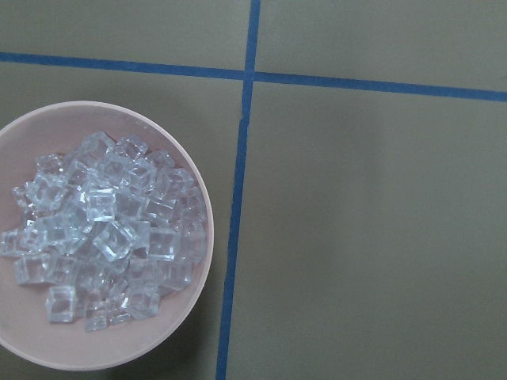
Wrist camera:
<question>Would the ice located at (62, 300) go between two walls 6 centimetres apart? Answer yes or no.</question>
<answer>yes</answer>
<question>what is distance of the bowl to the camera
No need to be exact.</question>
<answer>30 centimetres</answer>
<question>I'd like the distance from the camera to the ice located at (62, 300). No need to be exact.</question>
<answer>32 centimetres</answer>
